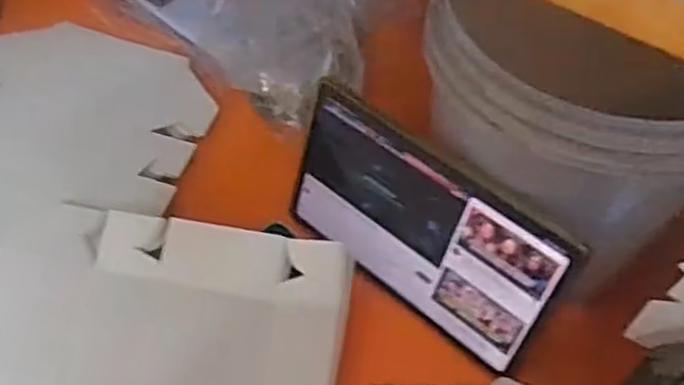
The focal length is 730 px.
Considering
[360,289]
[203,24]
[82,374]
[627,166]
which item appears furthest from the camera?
[203,24]

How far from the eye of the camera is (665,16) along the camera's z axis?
17.42 inches

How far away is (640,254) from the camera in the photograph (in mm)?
598

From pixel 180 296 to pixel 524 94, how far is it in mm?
343

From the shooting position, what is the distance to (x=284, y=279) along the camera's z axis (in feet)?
2.115

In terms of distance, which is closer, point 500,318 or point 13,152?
point 500,318

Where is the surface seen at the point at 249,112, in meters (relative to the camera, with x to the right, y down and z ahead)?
(-0.101, -0.087, 0.782)

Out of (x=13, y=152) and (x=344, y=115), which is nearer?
(x=344, y=115)

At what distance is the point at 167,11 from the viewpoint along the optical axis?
32.56 inches

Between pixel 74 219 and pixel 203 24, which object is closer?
pixel 74 219

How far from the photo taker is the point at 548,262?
0.550 m

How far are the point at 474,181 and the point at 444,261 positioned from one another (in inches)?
3.39

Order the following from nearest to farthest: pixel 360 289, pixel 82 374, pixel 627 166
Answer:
pixel 627 166, pixel 82 374, pixel 360 289

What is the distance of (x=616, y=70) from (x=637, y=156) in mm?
176

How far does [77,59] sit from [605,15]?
0.580 metres

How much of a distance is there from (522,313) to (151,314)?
30.8 centimetres

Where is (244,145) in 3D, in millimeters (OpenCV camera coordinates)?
(-104, -50, 764)

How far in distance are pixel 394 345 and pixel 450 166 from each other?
17.8 cm

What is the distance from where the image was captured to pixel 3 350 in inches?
22.68

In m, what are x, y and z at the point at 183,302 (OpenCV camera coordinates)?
(-0.140, 0.097, 0.638)

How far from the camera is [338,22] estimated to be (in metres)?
0.739

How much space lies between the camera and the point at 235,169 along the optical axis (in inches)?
29.38

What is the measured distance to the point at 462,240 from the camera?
0.597m
